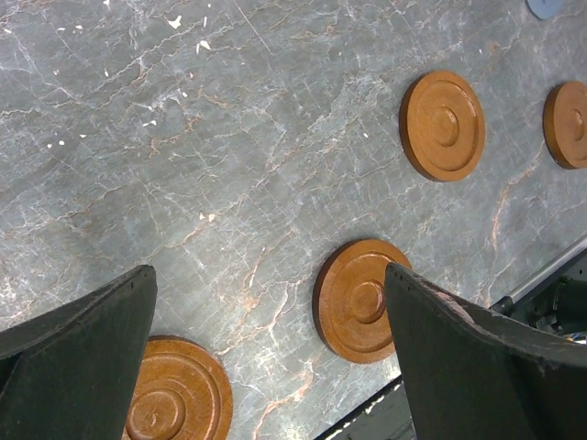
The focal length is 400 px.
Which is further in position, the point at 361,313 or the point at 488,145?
the point at 488,145

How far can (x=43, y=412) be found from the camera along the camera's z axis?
0.073 m

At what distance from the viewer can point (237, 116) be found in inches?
11.97

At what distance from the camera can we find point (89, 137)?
9.99 inches

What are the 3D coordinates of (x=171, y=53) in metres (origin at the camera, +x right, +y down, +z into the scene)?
(-0.088, -0.120, 0.280)

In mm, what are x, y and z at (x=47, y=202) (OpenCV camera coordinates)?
(-156, -11, 242)

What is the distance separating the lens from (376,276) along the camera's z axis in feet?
1.176

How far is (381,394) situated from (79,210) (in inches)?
11.97

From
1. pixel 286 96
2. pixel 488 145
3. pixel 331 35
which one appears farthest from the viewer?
pixel 488 145

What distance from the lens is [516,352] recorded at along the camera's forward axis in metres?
0.071

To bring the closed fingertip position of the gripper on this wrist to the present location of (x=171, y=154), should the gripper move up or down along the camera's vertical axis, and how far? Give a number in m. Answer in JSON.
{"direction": "up", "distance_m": 0.066}

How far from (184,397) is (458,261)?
299 millimetres

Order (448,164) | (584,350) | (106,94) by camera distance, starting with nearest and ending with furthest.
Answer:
(584,350) < (106,94) < (448,164)

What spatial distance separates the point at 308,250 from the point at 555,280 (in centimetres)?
34.0

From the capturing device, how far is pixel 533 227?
1.587ft

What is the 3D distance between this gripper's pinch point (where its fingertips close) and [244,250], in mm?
160

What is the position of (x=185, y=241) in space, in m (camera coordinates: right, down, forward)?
(-0.079, 0.016, 0.285)

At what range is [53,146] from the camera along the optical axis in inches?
9.61

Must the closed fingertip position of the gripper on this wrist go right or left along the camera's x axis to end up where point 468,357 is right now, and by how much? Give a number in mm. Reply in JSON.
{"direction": "right", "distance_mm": 47}

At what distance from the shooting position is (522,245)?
47.3 centimetres

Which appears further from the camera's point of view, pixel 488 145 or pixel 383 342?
pixel 488 145

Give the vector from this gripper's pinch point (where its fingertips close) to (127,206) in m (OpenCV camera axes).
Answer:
(-0.104, -0.028, 0.117)

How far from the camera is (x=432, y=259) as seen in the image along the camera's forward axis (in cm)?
40.4

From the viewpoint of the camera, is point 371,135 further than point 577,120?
No

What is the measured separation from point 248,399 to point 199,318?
7.8 cm

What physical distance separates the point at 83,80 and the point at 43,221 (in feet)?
0.314

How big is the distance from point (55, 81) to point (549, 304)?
0.542m
